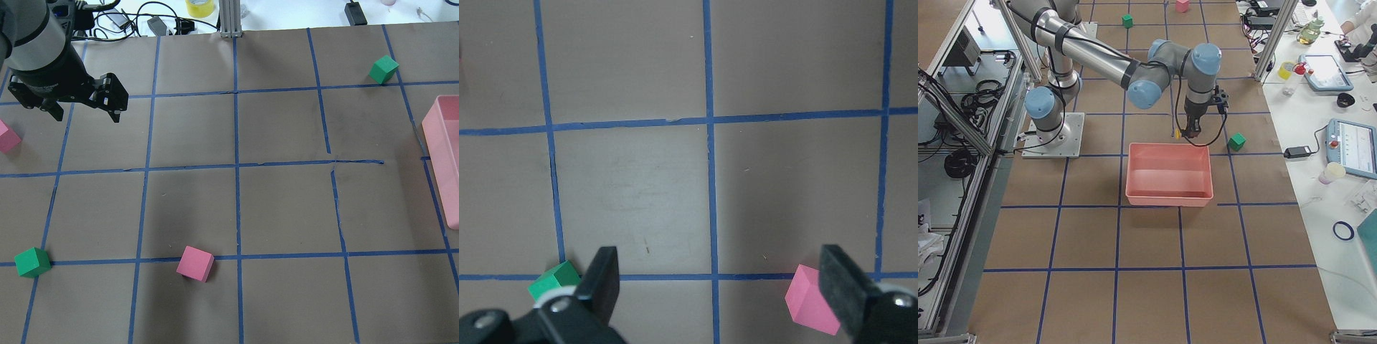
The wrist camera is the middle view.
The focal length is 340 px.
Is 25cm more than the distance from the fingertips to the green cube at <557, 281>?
No.

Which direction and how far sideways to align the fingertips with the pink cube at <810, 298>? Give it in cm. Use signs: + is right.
13.6

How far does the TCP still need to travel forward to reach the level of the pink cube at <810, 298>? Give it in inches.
10.0

